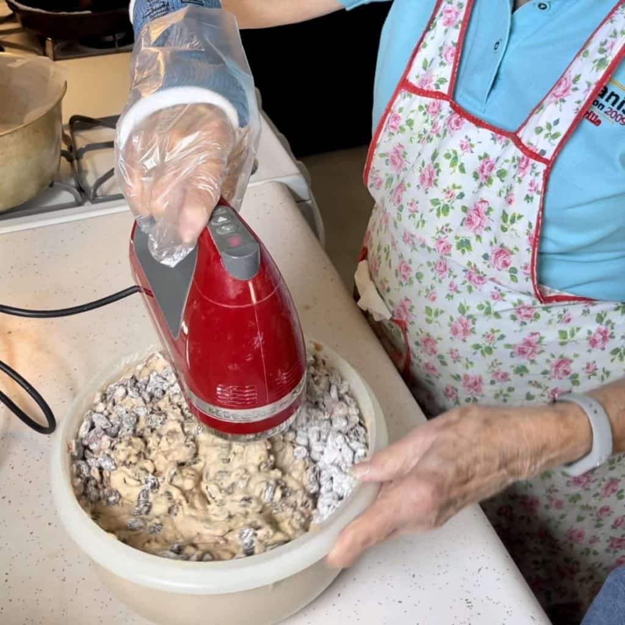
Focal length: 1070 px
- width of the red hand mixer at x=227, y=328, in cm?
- 9.4 cm
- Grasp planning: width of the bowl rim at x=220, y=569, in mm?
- 226 mm
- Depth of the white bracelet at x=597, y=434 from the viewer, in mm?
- 802 mm
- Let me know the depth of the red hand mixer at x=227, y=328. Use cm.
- 72.7 cm
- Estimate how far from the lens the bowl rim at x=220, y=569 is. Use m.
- 0.742 m
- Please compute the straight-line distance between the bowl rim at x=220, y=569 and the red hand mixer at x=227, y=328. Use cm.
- 16.9 cm
